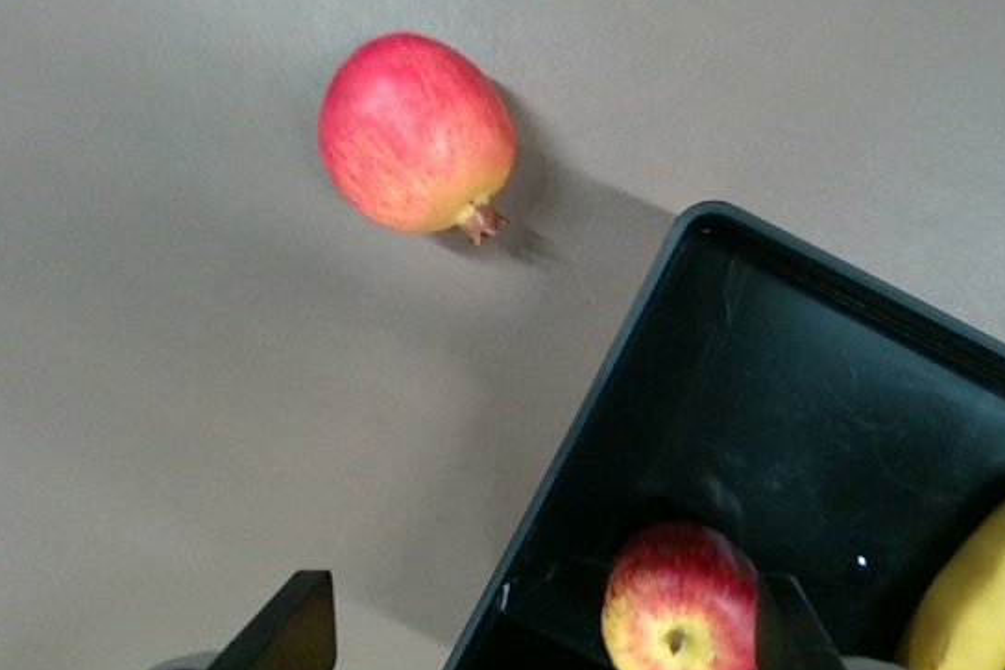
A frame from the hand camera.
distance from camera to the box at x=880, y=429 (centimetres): 33.6
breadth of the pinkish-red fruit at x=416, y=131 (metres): 0.077
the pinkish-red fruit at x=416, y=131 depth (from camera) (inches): 10.3
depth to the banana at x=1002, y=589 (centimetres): 30.3
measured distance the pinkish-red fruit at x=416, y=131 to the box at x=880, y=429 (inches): 9.6
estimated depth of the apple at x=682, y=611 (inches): 11.4
